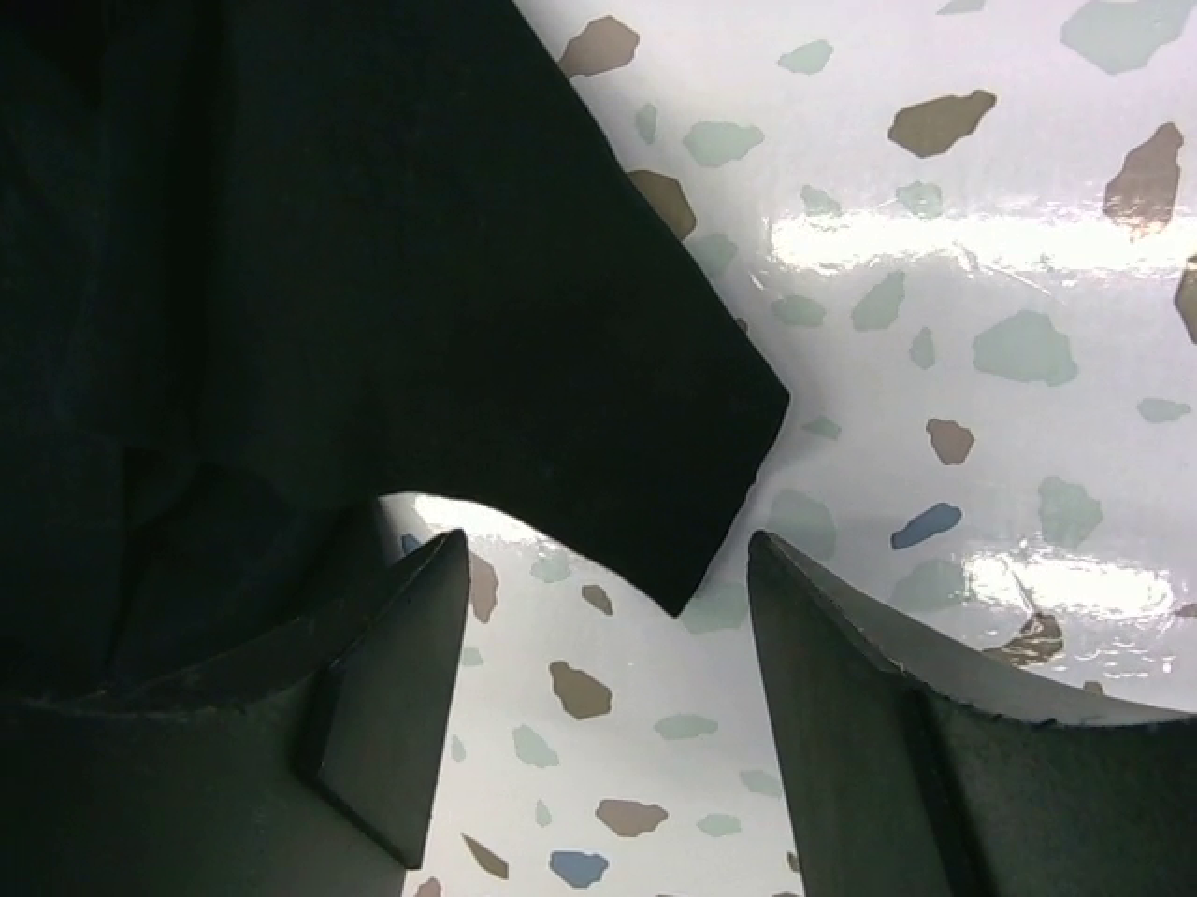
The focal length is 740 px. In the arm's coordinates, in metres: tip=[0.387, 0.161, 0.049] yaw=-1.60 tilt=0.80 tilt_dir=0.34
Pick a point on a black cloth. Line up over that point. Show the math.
Black cloth: pixel (333, 256)
Spot straight below the gripper: (653, 515)
Offset right in the picture ≈ -0.074 m
Offset up in the picture ≈ 0.063 m
Picture right, in the arm's axes = (cos(yaw), sin(yaw)) = (cos(-1.60), sin(-1.60)) = (-0.029, -1.000)
Picture up, in the arm's axes = (-sin(yaw), cos(yaw)) = (1.000, -0.029)
Move = offset right · picture right + offset up · picture up = -0.074 · (-0.029, -1.000) + 0.063 · (1.000, -0.029) = (0.065, 0.072) m
New position = tip + move = (0.387, 0.161) + (0.065, 0.072) = (0.452, 0.233) m
Distance to move = √(0.065² + 0.072²) = 0.097 m
Lined up already (within 0.02 m)? 0.097 ≥ 0.02, so no
